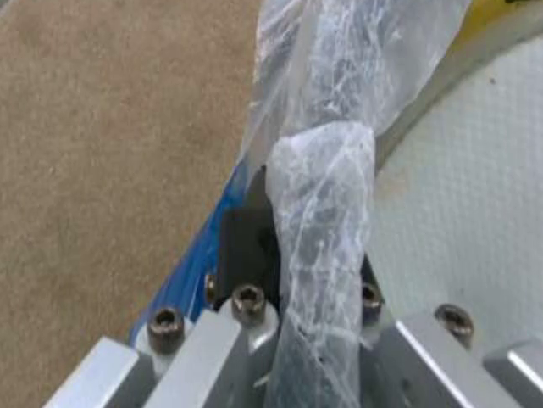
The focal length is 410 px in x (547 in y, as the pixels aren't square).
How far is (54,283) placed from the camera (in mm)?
381

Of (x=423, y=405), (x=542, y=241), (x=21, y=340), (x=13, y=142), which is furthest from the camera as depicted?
(x=13, y=142)

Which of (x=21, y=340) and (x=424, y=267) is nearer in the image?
(x=424, y=267)

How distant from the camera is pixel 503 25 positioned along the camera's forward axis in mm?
139

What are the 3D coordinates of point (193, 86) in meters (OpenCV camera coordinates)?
(-0.093, -0.105, 0.491)

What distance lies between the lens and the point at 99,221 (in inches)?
16.17

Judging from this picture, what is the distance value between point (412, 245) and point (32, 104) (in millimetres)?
438

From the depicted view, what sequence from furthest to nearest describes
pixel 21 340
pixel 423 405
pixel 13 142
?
pixel 13 142 > pixel 21 340 > pixel 423 405

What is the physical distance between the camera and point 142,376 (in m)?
0.08

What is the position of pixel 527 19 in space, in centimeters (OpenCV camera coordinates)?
(8.2, -4.4, 13.8)

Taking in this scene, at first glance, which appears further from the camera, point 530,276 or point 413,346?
point 530,276

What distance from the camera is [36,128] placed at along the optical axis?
0.43 m

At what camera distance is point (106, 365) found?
0.255ft

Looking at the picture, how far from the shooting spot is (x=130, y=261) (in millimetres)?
402

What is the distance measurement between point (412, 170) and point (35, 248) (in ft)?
1.21

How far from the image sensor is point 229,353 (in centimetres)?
8.2

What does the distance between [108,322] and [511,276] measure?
33.4 centimetres

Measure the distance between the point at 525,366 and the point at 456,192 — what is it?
0.08 meters

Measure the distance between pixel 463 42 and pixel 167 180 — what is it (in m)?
0.35

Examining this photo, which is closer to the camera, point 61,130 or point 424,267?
point 424,267

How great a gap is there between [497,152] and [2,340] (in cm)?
39.6

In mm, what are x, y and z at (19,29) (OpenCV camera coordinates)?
(-303, -158, 474)

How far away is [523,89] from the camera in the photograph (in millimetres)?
141
